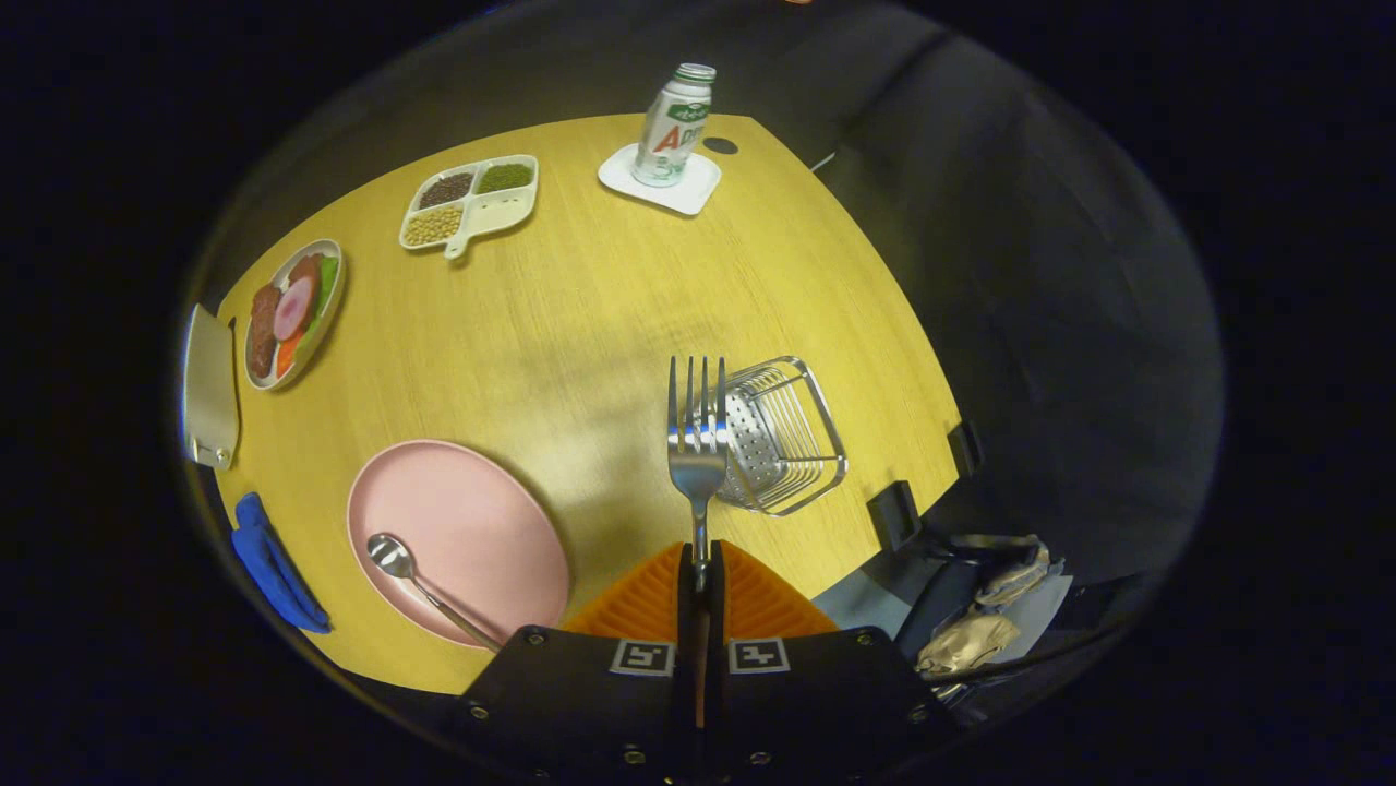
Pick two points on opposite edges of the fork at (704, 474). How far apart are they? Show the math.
Actual size ≈ 2.3 cm
Edge pixels: (671, 474), (725, 474)
Size in pixels = 725 − 671 = 54 px
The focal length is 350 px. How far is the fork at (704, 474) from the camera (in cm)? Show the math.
Distance = focal length × actual size / size in pixels = 350 × 2.3 / 54 = 14.9 cm
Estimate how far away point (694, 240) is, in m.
0.36
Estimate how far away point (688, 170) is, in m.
0.38
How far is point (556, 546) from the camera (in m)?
0.23
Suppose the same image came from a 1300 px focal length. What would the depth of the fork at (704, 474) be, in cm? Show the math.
Distance = focal length × actual size / size in pixels = 1300 × 2.3 / 54 = 55.4 cm
